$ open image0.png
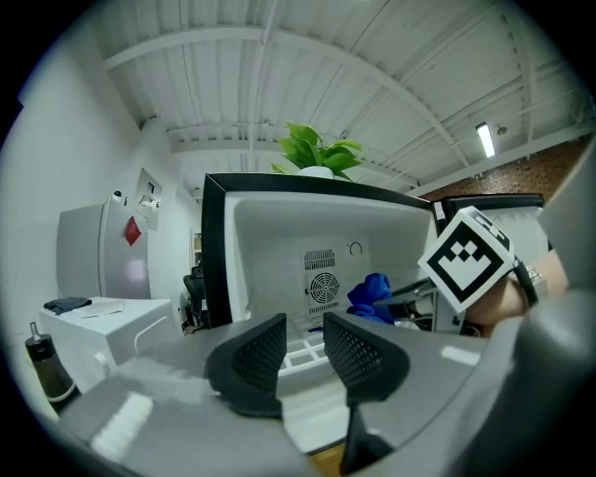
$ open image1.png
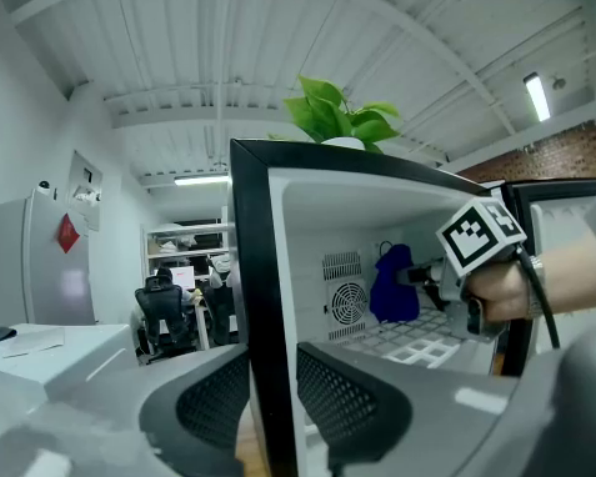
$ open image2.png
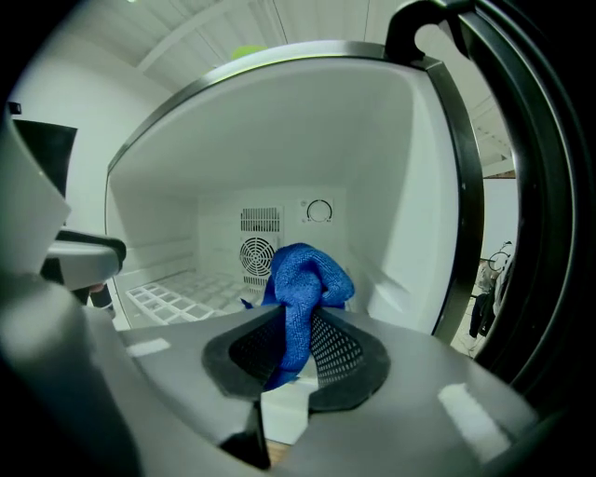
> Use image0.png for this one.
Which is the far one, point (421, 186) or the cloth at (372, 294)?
Point (421, 186) is further.
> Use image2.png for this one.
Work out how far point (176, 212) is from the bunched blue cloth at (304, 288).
approx 12.8 in
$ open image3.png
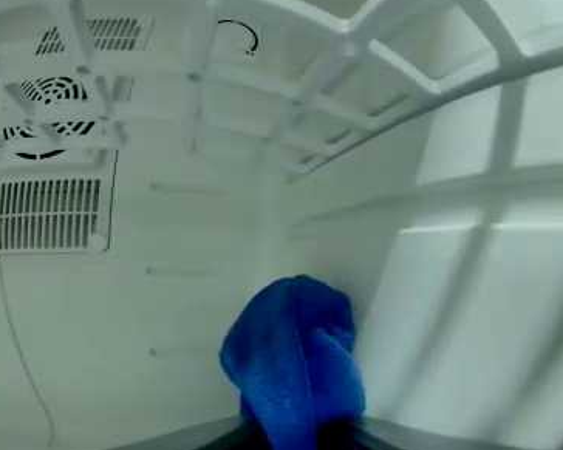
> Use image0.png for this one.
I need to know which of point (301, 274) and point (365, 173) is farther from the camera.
That's point (365, 173).
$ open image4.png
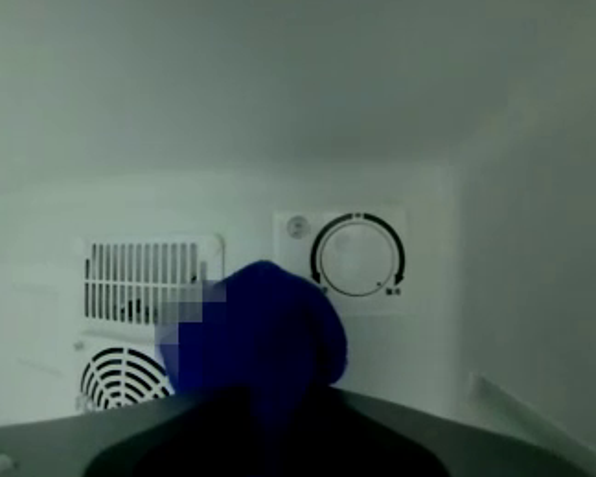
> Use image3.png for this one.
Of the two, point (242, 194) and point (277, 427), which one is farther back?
Point (242, 194) is deeper.
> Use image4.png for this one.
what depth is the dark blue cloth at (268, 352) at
Looks like 3.5 in.
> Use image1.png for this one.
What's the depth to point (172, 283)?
Approximately 70.6 in.
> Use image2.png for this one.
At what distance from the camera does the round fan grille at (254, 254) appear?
10.8 in, roughly.
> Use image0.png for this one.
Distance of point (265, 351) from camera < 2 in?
Nope
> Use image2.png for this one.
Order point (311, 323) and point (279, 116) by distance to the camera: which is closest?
point (279, 116)
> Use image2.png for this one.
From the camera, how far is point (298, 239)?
About 10.4 in from the camera.
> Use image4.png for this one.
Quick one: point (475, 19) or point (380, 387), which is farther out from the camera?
Point (380, 387) lies farther out.
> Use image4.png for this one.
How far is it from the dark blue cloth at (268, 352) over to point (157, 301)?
Somewhere around 3.3 in.
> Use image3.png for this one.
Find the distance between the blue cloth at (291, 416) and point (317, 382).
Best guess: 0.7 in.
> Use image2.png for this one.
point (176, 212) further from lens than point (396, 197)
Yep
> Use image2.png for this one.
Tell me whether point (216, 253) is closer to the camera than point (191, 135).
Nope
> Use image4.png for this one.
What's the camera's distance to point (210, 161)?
About 5.1 in.
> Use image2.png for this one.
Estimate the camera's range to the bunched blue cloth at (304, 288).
Maybe 3.6 in.
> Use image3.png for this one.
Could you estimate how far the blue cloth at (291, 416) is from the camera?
About 2.6 in.
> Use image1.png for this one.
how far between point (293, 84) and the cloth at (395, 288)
About 88.7 in.
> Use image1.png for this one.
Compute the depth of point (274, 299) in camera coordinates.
About 4.0 in from the camera.
